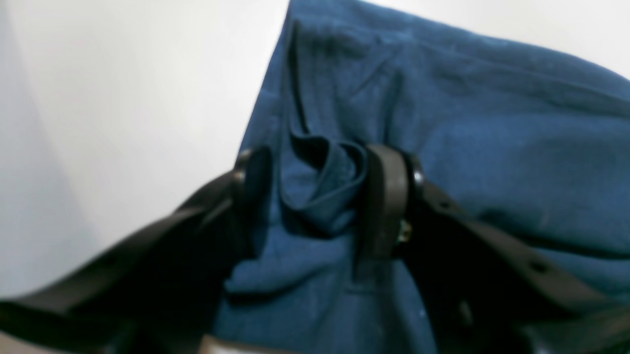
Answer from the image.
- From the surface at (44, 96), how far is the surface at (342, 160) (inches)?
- Roughly 5.5 in in a straight line.
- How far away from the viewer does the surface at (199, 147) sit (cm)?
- I'd estimate 12.0 cm.
